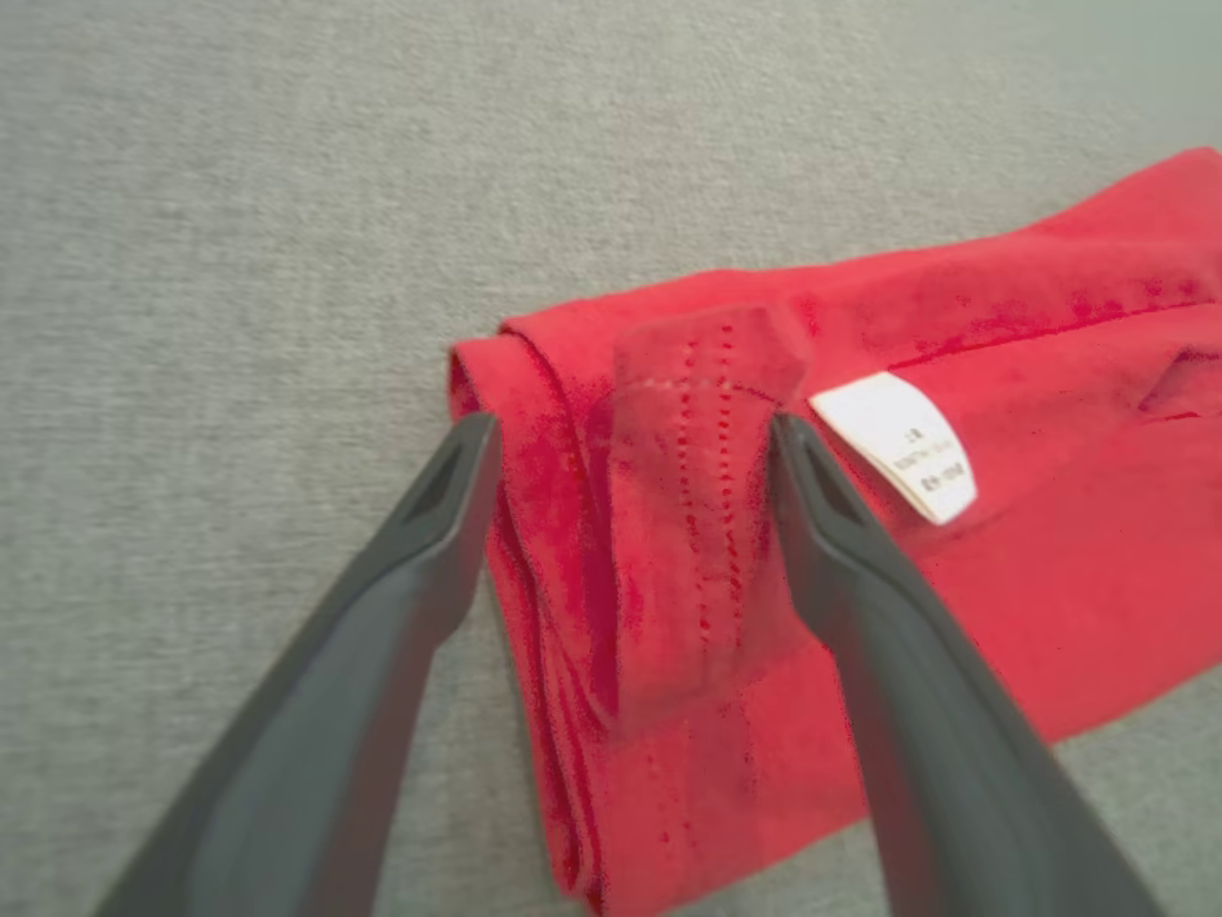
Operator: The small white sewn-in label at column 894, row 449 less wide than 0.07 m? Write 1 for yes and 0 for no.
Robot: 1
Operator: What distance separates the small white sewn-in label at column 894, row 449 from the camera? Tell me briefly.
Robot: That's 0.126 m.
